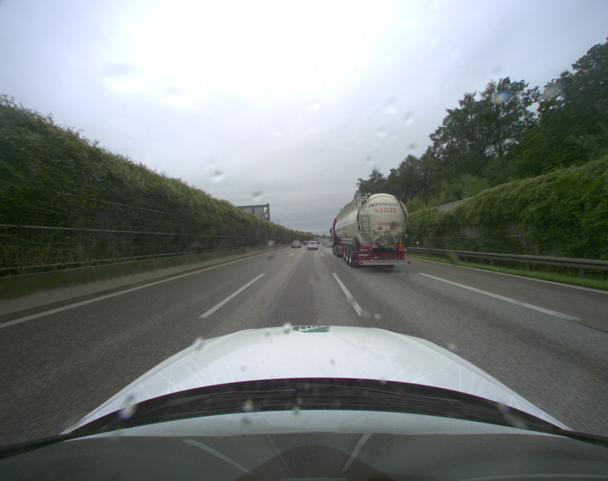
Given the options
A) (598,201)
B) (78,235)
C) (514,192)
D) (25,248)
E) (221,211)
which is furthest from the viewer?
(221,211)

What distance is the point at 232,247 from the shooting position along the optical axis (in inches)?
806

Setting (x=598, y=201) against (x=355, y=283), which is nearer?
(x=355, y=283)

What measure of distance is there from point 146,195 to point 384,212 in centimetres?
994

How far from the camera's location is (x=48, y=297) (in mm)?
5394

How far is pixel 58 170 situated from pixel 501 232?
1958 cm

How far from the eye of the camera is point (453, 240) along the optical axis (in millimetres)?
17499

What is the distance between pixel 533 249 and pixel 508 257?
8.40 feet

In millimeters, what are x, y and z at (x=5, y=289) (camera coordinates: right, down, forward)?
(-6297, 1034, 4724)

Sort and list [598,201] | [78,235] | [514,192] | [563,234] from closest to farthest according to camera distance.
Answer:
[78,235] → [598,201] → [563,234] → [514,192]

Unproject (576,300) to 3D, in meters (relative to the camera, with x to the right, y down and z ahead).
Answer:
(6.50, 1.47, 5.52)

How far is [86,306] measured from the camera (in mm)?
5504

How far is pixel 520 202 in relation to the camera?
11.3 metres

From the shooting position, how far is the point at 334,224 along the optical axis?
24.5m

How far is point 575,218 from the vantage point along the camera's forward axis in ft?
30.3

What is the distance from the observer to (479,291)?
21.4 ft

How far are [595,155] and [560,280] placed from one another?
6.76m

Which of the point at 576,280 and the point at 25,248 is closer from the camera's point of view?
the point at 25,248

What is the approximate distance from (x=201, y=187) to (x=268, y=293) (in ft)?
39.1

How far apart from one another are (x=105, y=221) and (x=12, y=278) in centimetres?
327

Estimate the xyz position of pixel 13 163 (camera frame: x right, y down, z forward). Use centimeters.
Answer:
(-707, -179, 544)

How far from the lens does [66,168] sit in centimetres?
651
